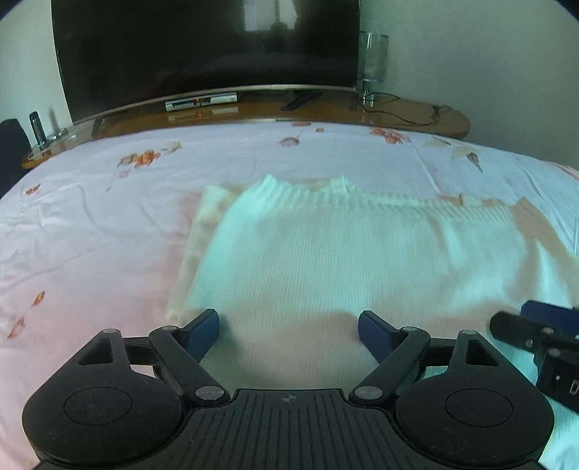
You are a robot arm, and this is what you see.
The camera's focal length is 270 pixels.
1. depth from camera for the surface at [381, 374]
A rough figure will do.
Depth: 0.07m.
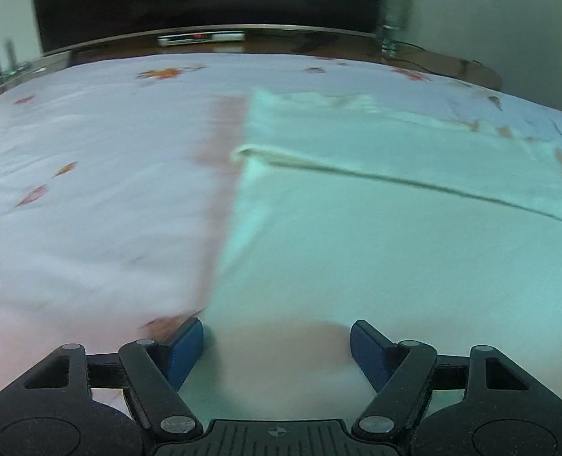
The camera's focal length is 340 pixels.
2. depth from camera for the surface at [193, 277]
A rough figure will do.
Depth: 0.18m.
